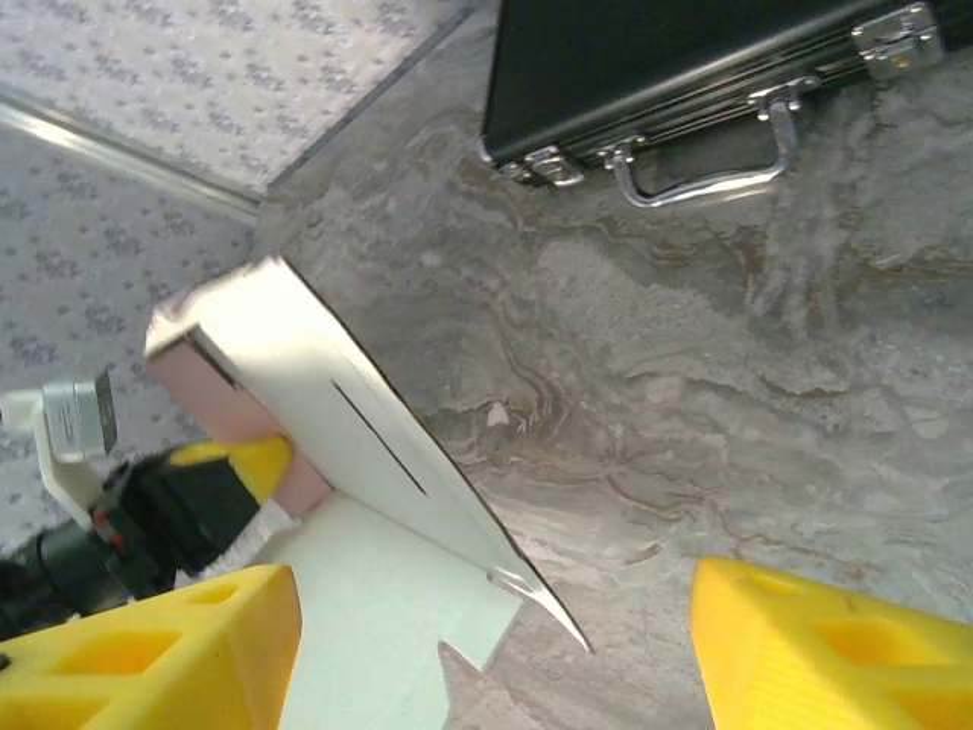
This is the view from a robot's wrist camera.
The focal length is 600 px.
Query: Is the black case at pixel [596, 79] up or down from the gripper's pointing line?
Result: The gripper should go up.
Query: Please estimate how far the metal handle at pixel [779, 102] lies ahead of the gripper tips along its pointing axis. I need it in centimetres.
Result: 25.1 centimetres more.
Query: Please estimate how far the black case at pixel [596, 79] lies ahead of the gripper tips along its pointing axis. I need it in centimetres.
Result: 31.0 centimetres more.
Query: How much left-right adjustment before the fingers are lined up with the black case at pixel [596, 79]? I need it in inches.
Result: I'd say 2.5 inches to the right.
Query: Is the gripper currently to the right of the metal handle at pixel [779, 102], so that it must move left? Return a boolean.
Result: False
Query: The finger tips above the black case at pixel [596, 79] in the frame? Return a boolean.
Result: False.
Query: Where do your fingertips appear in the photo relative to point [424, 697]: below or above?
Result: In the photo, the fingertips are above point [424, 697].
